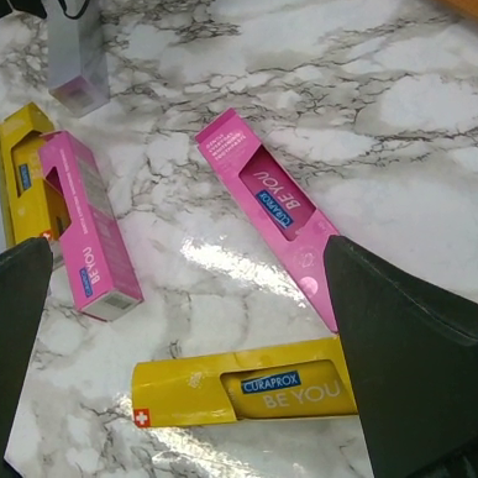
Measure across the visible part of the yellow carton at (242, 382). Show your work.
True size ≈ 3.8 cm
Opposite edges: (240, 351), (245, 418)
Size in pixels = √((245 − 240)² + (418 − 351)²) = 67 px
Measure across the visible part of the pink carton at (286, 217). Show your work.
True size ≈ 3.8 cm
Opposite edges: (262, 235), (310, 200)
Size in pixels = √((310 − 262)² + (235 − 200)²) = 59 px
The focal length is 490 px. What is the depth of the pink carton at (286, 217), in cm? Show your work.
Distance = focal length × true size / size in pixels = 490 × 3.8 / 59 = 31.6 cm
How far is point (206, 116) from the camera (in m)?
0.393
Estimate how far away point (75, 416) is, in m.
0.332
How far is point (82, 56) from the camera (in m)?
0.437
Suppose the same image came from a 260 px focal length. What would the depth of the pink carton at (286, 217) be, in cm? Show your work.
Distance = focal length × true size / size in pixels = 260 × 3.8 / 59 = 16.7 cm
